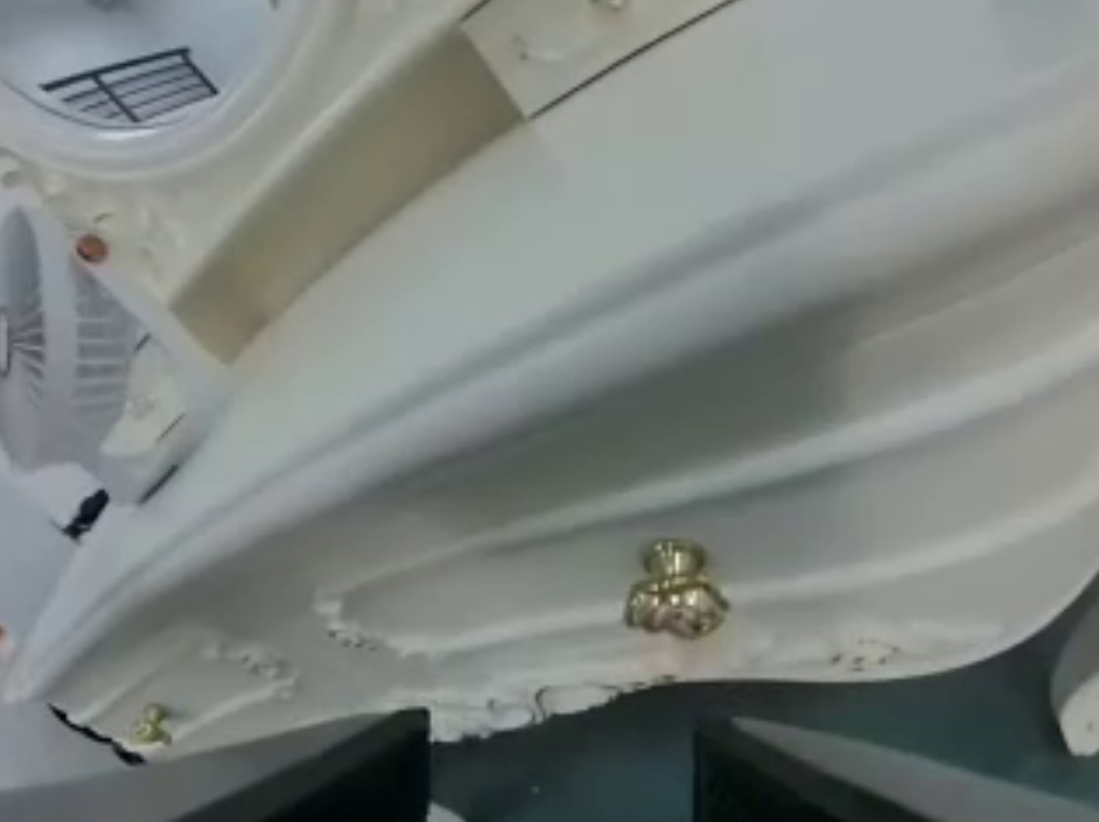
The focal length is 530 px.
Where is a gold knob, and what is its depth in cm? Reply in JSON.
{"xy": [670, 599], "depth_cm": 14.8}
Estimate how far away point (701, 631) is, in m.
0.147
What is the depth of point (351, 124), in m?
0.320
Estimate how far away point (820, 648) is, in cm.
19.9
